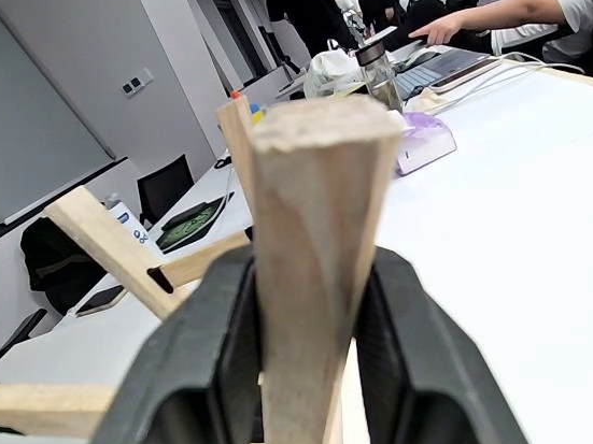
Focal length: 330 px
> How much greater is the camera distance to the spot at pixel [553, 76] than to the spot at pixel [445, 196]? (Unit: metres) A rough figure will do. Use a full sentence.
With the spot at pixel [445, 196] set to zero depth, the spot at pixel [553, 76] sits at 0.14 meters.
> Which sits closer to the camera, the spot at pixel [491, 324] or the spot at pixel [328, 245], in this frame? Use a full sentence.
For the spot at pixel [491, 324] versus the spot at pixel [328, 245], closer to the camera is the spot at pixel [328, 245].
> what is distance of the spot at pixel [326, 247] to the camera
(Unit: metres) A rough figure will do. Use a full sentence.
The range from the camera to the spot at pixel [326, 247] is 0.06 meters.
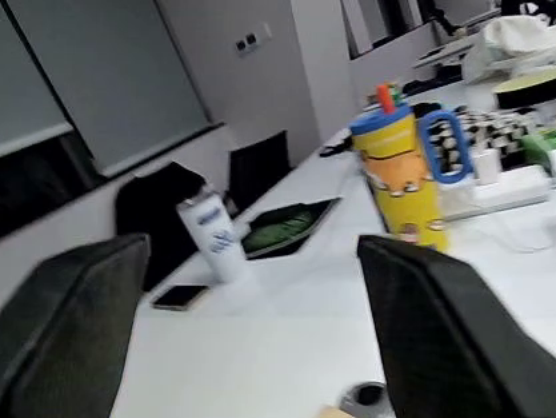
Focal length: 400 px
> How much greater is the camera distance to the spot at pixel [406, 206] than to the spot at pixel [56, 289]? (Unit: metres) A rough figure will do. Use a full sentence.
With the spot at pixel [56, 289] set to zero depth, the spot at pixel [406, 206] sits at 0.50 meters.
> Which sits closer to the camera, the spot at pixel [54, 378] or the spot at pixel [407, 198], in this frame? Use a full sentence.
For the spot at pixel [54, 378] versus the spot at pixel [407, 198], closer to the camera is the spot at pixel [54, 378].
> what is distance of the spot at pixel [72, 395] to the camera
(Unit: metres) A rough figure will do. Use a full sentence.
The range from the camera to the spot at pixel [72, 395] is 0.06 meters.
